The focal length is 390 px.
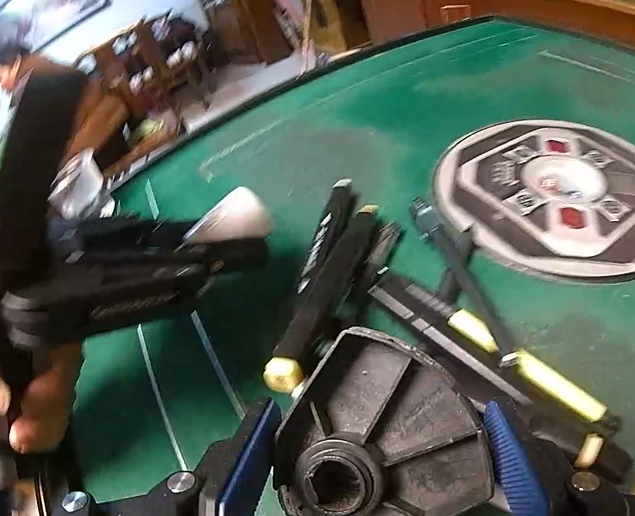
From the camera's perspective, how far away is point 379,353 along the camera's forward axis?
0.111 metres

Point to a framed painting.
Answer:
(42,4)

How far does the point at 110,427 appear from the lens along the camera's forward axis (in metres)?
0.214

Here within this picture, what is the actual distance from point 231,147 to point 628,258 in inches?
15.92

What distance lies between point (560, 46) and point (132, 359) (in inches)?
25.76

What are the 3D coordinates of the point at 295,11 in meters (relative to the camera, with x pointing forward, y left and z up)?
(3.131, 0.301, 2.303)

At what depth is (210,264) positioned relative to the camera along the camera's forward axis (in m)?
0.182

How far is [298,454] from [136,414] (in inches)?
6.27

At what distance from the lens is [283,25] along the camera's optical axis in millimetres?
3345

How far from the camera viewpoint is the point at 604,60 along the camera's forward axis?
1.277 ft

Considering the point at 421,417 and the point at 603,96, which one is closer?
the point at 421,417

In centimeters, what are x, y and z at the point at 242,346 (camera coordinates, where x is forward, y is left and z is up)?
(22.8, 4.6, -5.1)

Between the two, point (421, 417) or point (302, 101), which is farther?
point (302, 101)

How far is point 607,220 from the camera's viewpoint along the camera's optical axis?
20.3cm

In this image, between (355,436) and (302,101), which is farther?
(302,101)

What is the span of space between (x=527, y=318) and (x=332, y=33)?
2.359 metres

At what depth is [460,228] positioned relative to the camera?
0.238m

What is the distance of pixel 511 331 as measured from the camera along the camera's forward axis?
0.584 feet
